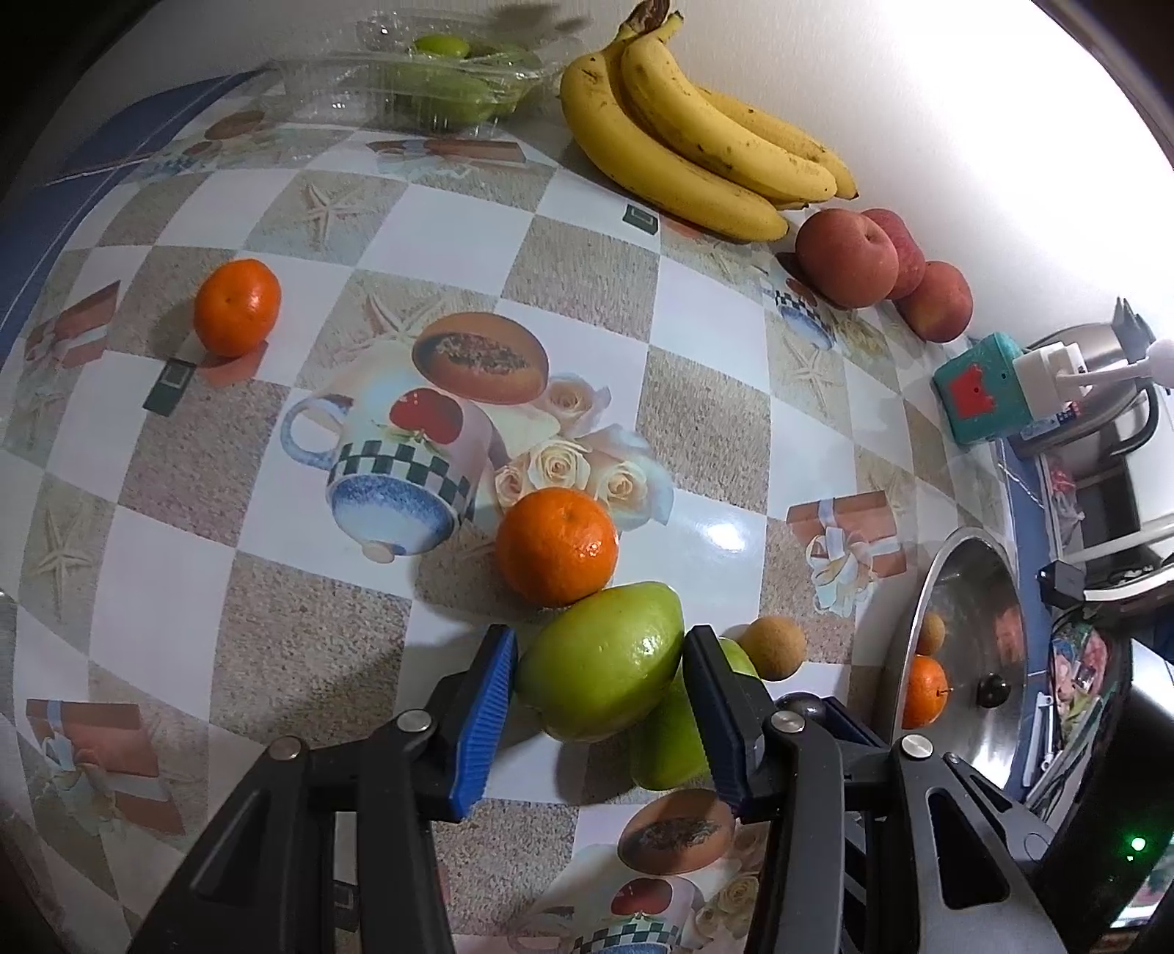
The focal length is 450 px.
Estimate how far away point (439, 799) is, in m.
0.061
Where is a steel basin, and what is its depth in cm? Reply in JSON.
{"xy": [968, 584], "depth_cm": 23.7}
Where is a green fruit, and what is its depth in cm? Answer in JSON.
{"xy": [601, 664], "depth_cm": 11.1}
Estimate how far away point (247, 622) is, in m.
0.112
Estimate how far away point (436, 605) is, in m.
0.136
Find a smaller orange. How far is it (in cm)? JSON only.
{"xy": [556, 538], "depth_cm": 12.4}
